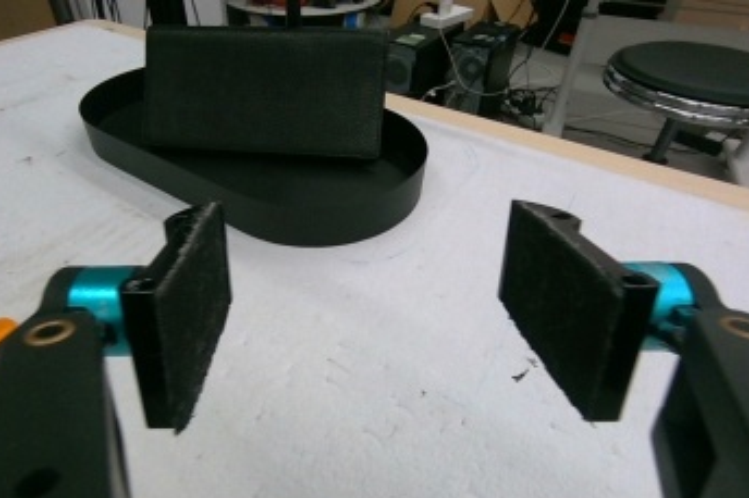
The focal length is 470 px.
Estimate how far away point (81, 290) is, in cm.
8.5
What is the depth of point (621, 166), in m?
0.386
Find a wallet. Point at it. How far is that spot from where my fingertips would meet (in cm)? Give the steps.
Where the fingertips would meet: pixel (365, 296), depth: about 11.2 cm
Wallet: pixel (255, 90), depth: about 35.0 cm
Forward = object depth - fingertip depth = 35.0 - 11.2 = 23.8 cm
Right of the fingertips: about -6.2 cm
Down from the fingertips: about -13.6 cm
Distance = sqrt(forward^2 + right^2 + down^2) = sqrt(23.8^2 + (-6.2)^2 + (-13.6)^2) = 28.1 cm
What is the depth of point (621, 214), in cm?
31.3
